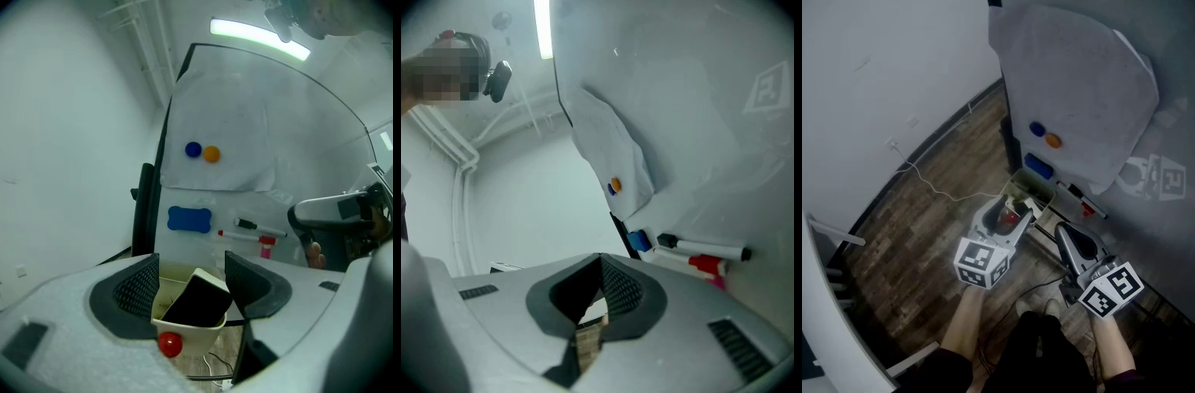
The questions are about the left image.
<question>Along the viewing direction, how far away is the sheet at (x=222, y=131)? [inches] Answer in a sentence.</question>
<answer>The range from the camera to the sheet at (x=222, y=131) is 8.0 in.</answer>
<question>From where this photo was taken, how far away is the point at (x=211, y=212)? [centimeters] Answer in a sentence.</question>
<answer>The point at (x=211, y=212) appears at a camera distance of 19.5 cm.</answer>
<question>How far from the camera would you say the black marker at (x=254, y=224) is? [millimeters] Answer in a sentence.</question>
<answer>The camera is separated from the black marker at (x=254, y=224) by 190 mm.</answer>
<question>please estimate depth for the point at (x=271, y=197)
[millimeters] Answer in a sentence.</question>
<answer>In camera coordinates, the point at (x=271, y=197) has a depth of 198 mm.</answer>
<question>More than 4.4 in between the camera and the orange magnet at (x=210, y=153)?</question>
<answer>yep</answer>
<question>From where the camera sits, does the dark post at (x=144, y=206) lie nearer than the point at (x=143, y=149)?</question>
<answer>yep</answer>
